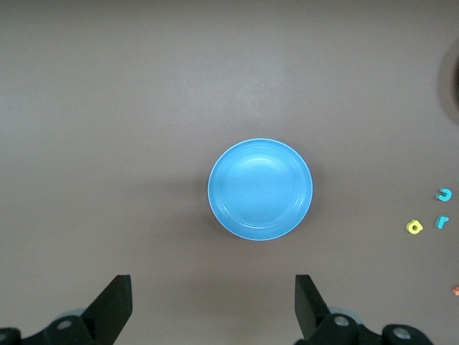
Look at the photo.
Distance and direction, both horizontal and vertical, from the gripper's aim to the blue plate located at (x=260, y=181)?
66mm right, 18mm up
How much farther forward along the tool axis is the blue plate than the fingertips?
382mm
